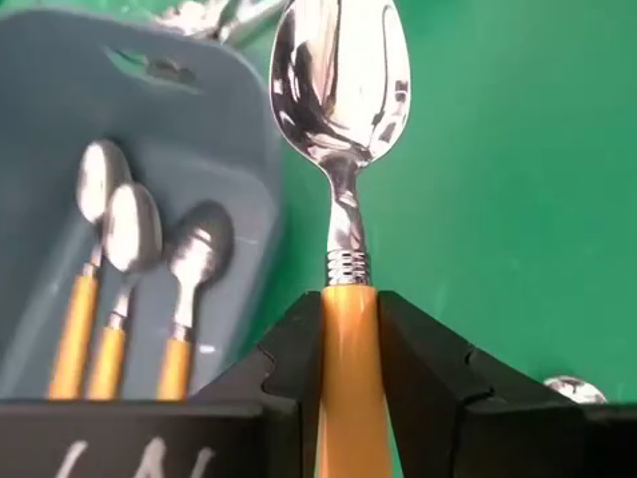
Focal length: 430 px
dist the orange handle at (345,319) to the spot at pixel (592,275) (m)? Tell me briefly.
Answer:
Close to 0.221 m.
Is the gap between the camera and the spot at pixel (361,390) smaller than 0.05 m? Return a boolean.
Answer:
false
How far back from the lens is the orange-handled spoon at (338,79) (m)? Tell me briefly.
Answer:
I'd say 0.113 m.
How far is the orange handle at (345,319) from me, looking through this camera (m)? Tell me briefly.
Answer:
Roughly 0.093 m from the viewpoint.
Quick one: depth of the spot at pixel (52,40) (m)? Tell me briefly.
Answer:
I'd say 0.230 m.
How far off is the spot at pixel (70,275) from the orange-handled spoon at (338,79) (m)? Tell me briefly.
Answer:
I get 0.263 m.
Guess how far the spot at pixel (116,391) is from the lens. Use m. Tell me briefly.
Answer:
That's 0.270 m.
